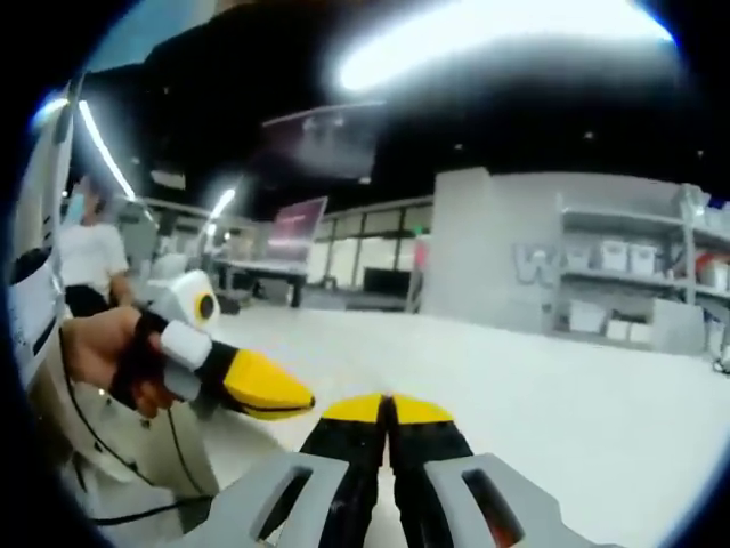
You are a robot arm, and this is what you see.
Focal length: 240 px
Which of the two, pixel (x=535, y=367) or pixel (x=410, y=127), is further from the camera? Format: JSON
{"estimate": "pixel (x=410, y=127)"}
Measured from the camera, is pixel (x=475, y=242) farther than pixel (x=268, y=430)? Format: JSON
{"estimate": true}
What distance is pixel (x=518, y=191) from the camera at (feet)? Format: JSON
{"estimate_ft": 8.6}
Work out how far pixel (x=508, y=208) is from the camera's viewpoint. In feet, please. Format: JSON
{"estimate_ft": 8.9}
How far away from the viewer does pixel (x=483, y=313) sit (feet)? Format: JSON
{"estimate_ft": 9.2}
